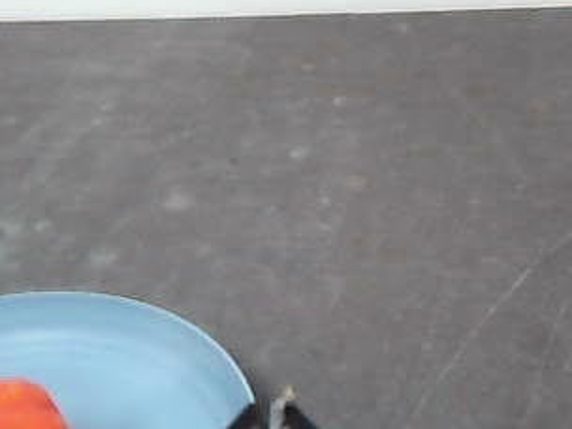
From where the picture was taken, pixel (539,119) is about 0.537 m away.
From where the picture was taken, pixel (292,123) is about 0.558 m away.
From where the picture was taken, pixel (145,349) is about 0.346 m away.
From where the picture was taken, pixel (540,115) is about 0.543 m away.
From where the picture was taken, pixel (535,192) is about 0.457 m away.
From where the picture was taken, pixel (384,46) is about 0.672 m away.
